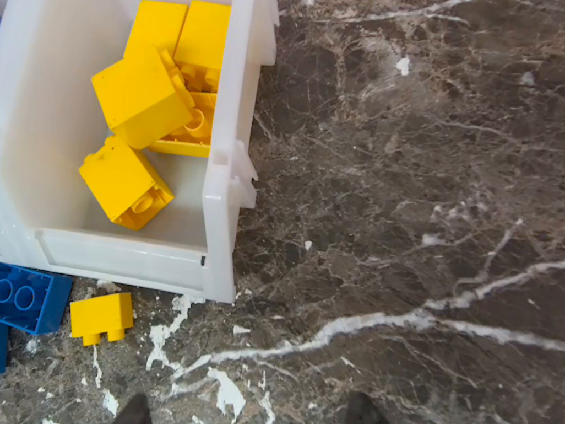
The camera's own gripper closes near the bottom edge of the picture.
- Where does the small yellow brick located at 101,316 sit, left or right, with respect to the gripper?
= left
- What's the forward offset of the small yellow brick located at 101,316 from the fingertips along the tool axis (centimeters)? Number only.
= 10.3
